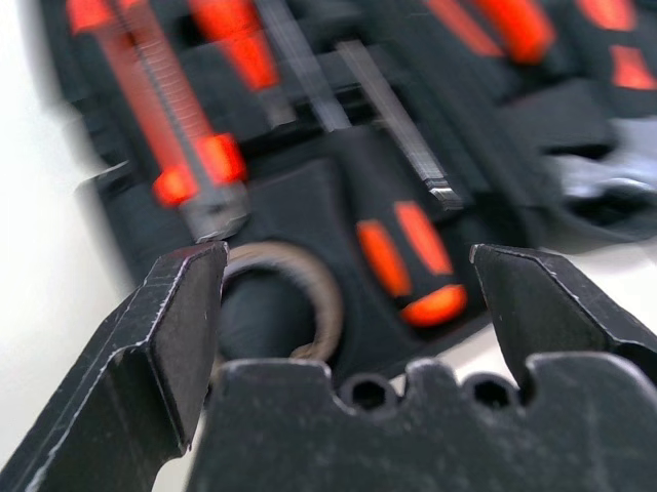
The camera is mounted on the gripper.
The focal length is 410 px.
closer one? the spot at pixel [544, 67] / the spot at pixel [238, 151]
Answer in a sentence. The closer one is the spot at pixel [238, 151].
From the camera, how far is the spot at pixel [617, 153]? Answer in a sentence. It's 181 mm away.
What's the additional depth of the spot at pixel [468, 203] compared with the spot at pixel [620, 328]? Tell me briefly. Around 107 mm, I think.
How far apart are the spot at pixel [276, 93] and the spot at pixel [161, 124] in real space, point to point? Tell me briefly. Approximately 50 mm.
